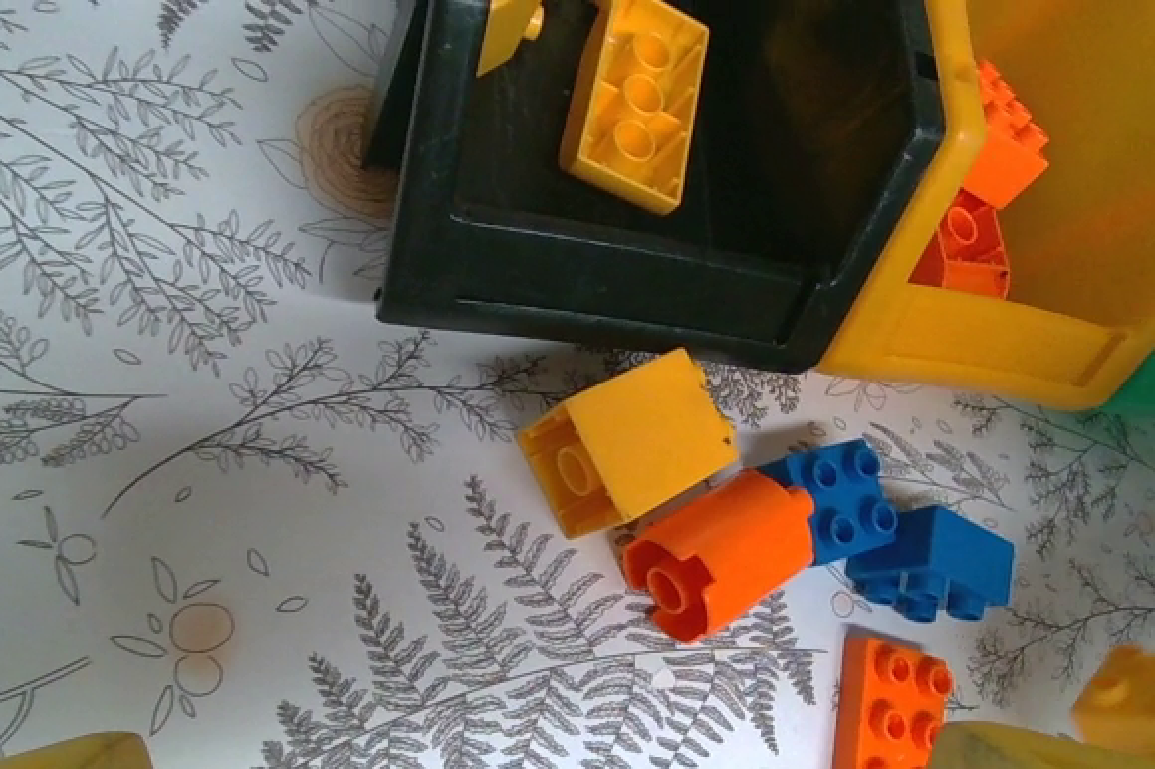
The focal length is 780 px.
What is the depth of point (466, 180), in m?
0.213
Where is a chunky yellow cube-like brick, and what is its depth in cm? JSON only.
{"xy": [628, 445], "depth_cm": 18.2}
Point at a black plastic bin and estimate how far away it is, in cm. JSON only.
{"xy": [618, 307], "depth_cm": 18.7}
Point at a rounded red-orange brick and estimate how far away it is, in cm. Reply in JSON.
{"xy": [727, 560], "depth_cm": 18.7}
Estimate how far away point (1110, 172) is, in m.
0.249
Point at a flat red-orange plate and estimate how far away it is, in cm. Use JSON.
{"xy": [887, 758], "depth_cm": 21.9}
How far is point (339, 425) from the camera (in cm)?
18.9
